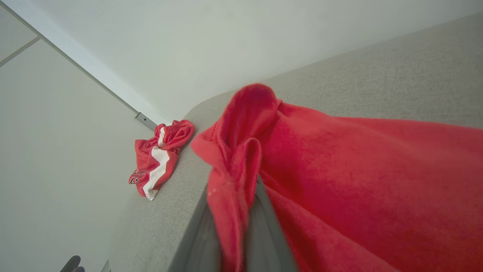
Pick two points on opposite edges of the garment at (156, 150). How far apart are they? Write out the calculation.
Actual span ≈ 16.0 cm
Edges: (137, 188), (170, 125)
Span in the image = √((170 − 137)² + (188 − 125)²) = 71 px
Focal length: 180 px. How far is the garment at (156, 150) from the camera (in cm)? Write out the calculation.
Distance from the camera = focal length × actual span / span in the image = 180 × 16.0 / 71 = 40.6 cm
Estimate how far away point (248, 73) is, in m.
0.597
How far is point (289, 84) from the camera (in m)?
0.310
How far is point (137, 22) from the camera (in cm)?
61.0
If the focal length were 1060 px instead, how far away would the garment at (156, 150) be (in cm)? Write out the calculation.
Distance from the camera = focal length × actual span / span in the image = 1060 × 16.0 / 71 = 238.9 cm
